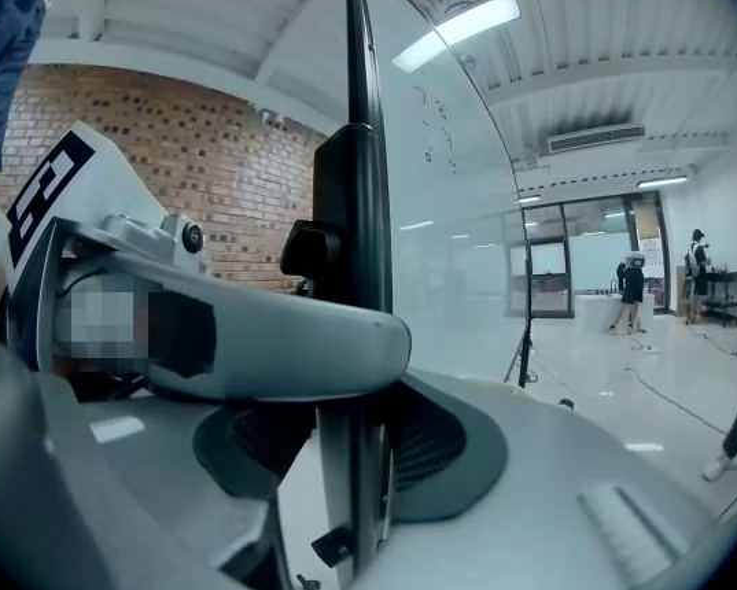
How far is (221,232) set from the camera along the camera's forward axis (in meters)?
0.912

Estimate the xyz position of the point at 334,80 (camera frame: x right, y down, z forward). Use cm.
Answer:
(-24.4, -162.2, 107.6)

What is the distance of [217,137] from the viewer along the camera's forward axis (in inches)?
31.36

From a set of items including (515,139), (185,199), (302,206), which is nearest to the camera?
(185,199)

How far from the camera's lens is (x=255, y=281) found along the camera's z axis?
1.075 meters

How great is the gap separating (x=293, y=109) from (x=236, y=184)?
0.798 m

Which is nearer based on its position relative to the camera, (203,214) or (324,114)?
(203,214)

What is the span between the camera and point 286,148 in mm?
1131

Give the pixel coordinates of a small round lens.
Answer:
(191, 239)

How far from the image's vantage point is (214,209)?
2.844 ft

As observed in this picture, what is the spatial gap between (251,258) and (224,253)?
156 mm

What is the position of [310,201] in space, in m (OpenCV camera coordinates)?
(-0.404, -0.656, 1.324)

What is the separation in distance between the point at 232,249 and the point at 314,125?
3.824 feet

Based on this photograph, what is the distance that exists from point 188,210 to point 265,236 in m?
0.447

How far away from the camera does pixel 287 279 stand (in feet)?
4.026

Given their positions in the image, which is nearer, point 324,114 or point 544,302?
point 324,114

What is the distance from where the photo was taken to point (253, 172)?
0.993 meters

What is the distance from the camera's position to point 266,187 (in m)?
1.074
